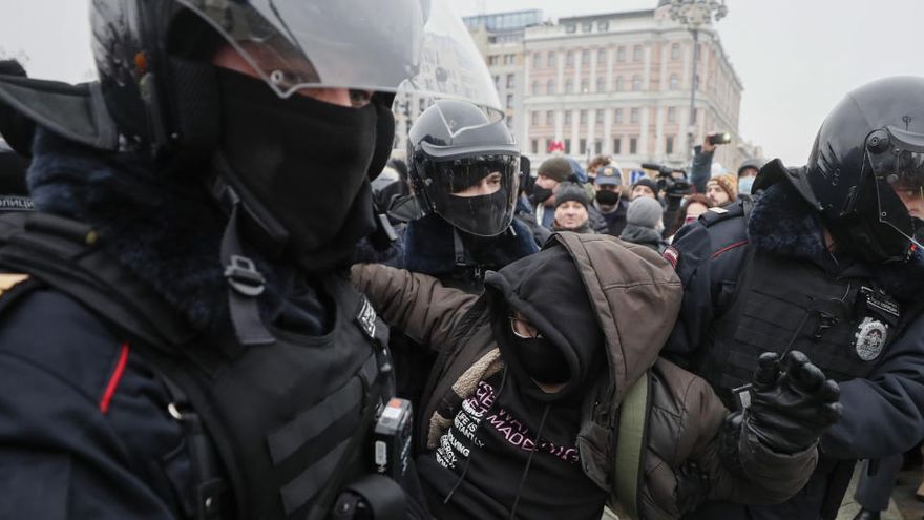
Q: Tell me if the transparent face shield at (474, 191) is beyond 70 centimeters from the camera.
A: Yes
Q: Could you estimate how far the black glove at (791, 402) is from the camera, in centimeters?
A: Approximately 99.8 centimeters
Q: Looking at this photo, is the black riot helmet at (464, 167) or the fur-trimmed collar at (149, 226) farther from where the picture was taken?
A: The black riot helmet
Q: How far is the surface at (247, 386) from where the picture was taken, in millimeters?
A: Approximately 682 millimeters
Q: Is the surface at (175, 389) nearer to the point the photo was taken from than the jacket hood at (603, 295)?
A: Yes
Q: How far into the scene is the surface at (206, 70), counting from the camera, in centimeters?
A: Approximately 68.7 centimeters
